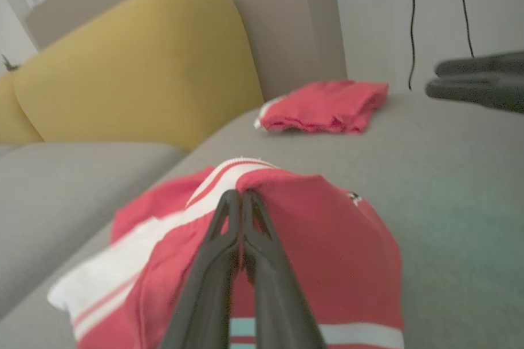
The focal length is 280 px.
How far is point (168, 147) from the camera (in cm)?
70.4
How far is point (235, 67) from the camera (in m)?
0.772
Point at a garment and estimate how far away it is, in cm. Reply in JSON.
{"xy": [329, 107], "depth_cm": 41.4}
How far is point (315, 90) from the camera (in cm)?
45.2
